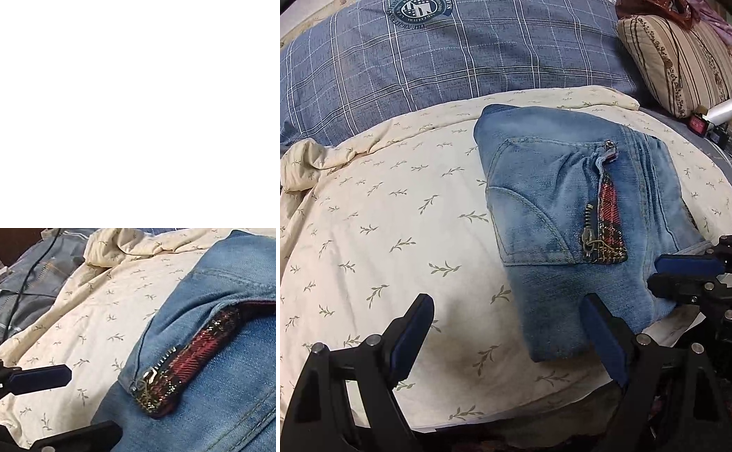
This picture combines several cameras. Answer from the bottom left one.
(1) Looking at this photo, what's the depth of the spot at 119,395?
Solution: The spot at 119,395 sits about 15.4 cm away.
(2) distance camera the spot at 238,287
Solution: Approximately 15.1 cm.
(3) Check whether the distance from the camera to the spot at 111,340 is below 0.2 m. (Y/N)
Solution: N.
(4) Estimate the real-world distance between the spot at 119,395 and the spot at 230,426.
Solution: 7.3 cm
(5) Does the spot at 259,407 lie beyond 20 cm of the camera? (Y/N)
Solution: N.
